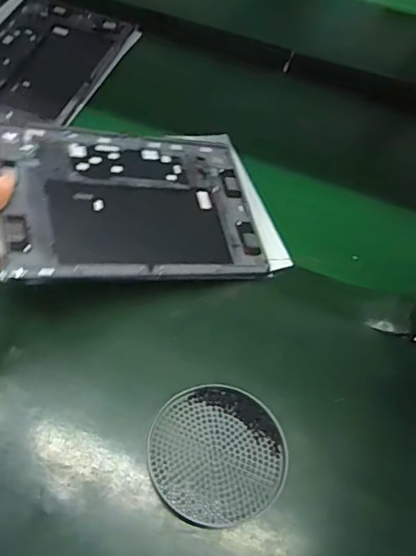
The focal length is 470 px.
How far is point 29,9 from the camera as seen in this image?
0.692 metres

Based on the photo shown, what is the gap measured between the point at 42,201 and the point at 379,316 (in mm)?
335

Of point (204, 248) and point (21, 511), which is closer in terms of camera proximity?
point (21, 511)

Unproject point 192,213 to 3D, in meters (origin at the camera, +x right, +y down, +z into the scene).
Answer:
(-0.018, -0.062, 0.491)

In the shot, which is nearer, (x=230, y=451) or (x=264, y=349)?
(x=230, y=451)

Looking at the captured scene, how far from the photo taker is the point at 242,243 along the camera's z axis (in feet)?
1.621

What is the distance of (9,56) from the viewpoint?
638 mm

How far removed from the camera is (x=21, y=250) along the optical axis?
37.7cm

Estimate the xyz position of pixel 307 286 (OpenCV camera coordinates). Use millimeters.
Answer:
(96, 12, 483)

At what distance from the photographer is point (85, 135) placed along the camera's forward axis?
0.479 m

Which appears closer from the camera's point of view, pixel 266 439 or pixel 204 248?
pixel 266 439

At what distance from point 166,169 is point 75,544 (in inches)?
14.43

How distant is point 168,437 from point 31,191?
0.807 feet

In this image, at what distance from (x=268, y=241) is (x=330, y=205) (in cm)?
58.5

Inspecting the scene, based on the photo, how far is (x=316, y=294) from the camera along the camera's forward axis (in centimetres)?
48.2

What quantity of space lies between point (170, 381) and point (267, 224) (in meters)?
0.196

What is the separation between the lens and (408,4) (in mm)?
1054

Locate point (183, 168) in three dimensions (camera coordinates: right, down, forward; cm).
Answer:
(-2.9, -11.2, 51.3)

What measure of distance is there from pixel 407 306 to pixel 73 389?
12.95 inches

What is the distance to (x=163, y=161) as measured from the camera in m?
0.511

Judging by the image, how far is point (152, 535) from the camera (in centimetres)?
35.2
